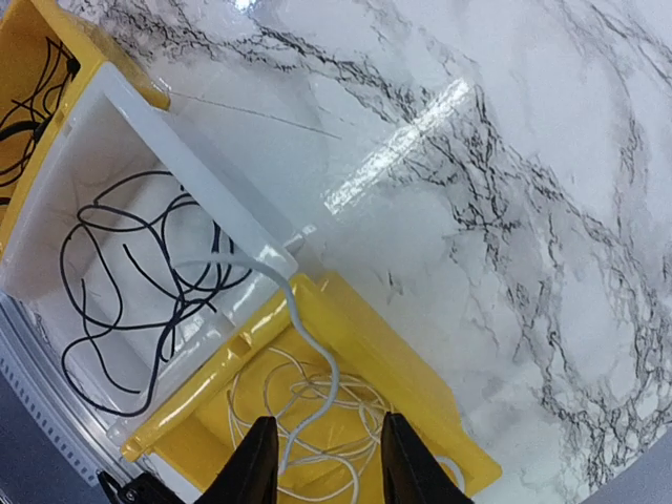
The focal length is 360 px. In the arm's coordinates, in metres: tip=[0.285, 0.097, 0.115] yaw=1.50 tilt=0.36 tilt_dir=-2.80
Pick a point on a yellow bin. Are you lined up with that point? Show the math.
Yellow bin: pixel (190, 433)
Spot straight below the gripper: (357, 319)
Gap right in the image ≈ -0.107 m
Gap up in the image ≈ -0.083 m
Image right, in the arm's axes = (cos(yaw), sin(yaw)) = (cos(1.50), sin(1.50)) = (0.071, 0.997)
Image up, in the arm's axes = (-sin(yaw), cos(yaw)) = (-0.997, 0.071)
Move = gap right × image right + gap up × image up = -0.107 × (0.071, 0.997) + (-0.083) × (-0.997, 0.071) = (0.075, -0.113) m
New position = tip + move = (0.285, 0.097) + (0.075, -0.113) = (0.360, -0.016) m
Distance to move = √(0.075² + (-0.113)²) = 0.136 m
Lined up (within 0.02 m)? 0.136 ≥ 0.02, so no
